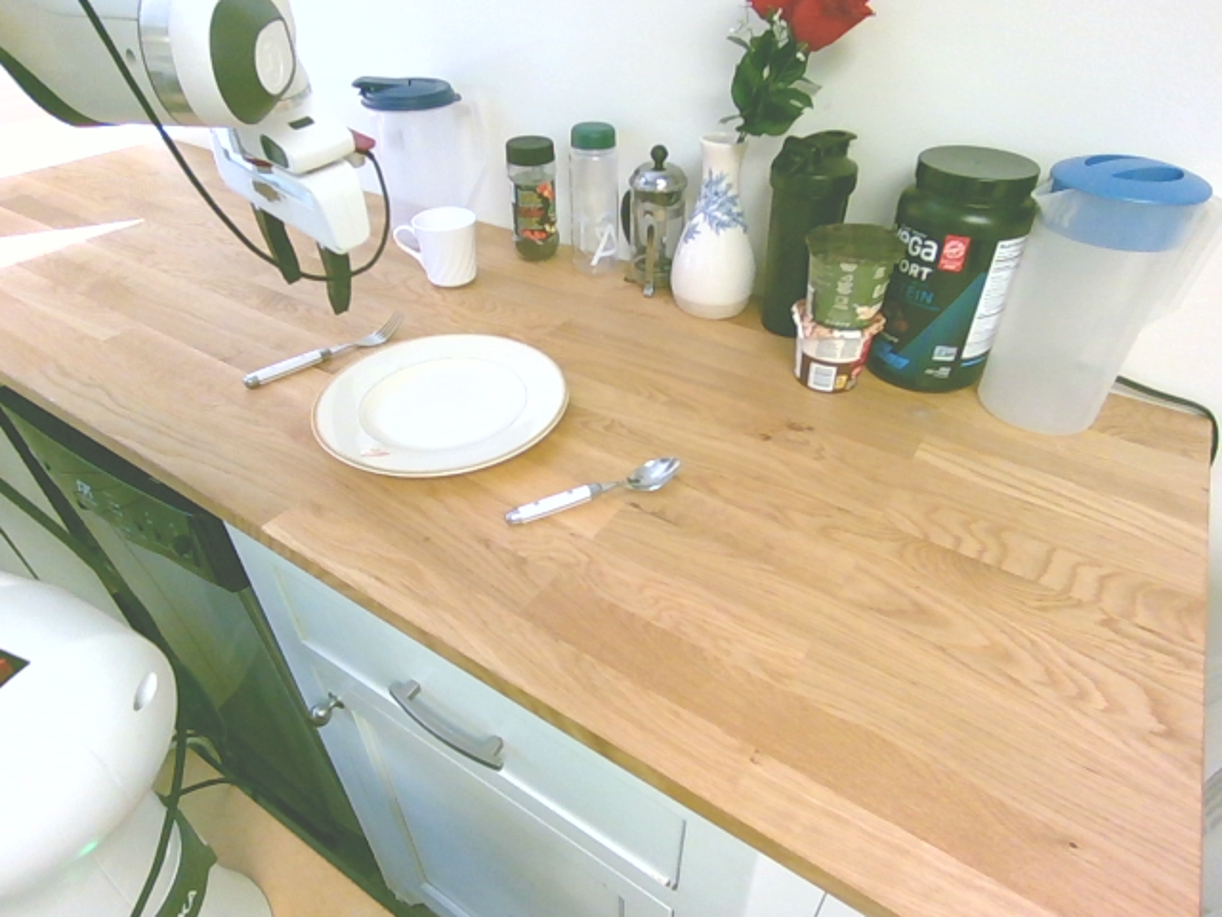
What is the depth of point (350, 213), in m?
0.676
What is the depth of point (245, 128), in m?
0.636
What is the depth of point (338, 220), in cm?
67.0
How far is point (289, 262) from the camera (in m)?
0.811
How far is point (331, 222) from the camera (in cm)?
66.7
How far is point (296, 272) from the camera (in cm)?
82.4
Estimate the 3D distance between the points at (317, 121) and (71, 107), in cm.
17.8
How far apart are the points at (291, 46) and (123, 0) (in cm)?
11.4
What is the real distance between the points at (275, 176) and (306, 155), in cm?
8.5
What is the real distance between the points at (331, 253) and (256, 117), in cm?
16.6
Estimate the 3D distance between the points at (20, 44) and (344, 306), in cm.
33.1
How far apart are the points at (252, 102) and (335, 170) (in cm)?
10.9
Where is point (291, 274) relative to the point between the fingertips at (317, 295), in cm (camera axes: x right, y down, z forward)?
-3.2, -2.4, 0.7
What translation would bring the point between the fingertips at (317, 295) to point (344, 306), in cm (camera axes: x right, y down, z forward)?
3.8, 1.8, -2.6
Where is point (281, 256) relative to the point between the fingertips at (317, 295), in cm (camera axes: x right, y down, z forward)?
-3.4, -3.8, -1.2
